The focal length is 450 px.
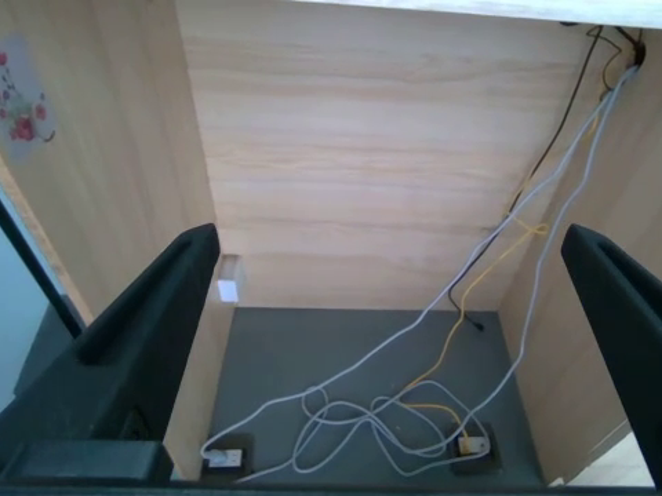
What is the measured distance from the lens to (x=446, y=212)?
994 mm

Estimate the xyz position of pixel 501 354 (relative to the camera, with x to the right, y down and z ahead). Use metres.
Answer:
(0.428, 0.270, 1.140)

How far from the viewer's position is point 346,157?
0.90m

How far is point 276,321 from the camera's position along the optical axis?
1.18 meters

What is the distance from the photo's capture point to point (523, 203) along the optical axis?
96.5 centimetres

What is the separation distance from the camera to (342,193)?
95.8 centimetres

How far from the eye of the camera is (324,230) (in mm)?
1026

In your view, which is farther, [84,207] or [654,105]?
[654,105]

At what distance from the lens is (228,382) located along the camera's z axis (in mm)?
1071

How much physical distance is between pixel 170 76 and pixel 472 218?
2.133ft

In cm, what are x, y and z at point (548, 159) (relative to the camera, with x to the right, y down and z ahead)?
(42.7, -17.3, 89.5)

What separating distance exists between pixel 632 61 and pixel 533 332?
57.8cm

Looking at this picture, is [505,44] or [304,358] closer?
[505,44]

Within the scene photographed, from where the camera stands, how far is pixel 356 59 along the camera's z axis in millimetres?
768

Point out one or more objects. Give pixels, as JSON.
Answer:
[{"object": "cables", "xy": [375, 412]}]

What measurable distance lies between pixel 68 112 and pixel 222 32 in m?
0.36

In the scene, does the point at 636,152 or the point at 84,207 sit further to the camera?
the point at 636,152

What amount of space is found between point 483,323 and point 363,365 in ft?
1.12
